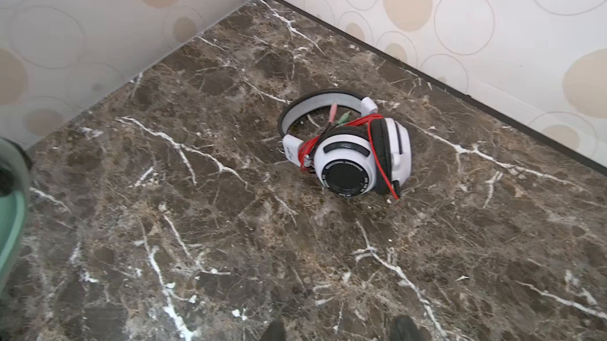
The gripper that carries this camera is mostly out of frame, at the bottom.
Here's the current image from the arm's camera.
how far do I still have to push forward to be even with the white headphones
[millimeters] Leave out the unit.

282

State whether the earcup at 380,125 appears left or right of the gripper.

right

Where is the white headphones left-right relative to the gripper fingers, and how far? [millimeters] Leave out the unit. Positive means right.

+25

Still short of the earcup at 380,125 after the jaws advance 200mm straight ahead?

Yes

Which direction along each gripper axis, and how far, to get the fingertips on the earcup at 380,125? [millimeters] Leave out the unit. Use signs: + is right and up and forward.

(+57, -43, +309)

